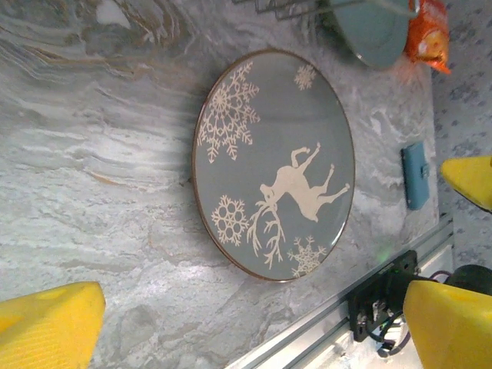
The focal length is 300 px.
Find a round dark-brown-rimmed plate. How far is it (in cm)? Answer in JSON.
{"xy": [274, 164], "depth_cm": 29.0}
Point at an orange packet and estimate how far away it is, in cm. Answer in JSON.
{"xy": [427, 40], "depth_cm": 45.5}
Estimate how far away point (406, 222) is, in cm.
50.2
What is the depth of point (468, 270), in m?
0.376
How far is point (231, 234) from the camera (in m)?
0.252
